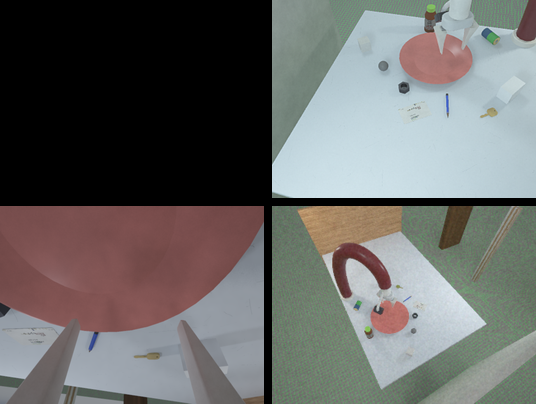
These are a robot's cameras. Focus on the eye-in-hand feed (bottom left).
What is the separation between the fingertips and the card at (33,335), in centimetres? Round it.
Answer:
22
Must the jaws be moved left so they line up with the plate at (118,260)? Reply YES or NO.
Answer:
YES.
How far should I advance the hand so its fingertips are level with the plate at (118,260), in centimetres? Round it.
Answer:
6
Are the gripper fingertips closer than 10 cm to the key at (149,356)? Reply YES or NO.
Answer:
NO.
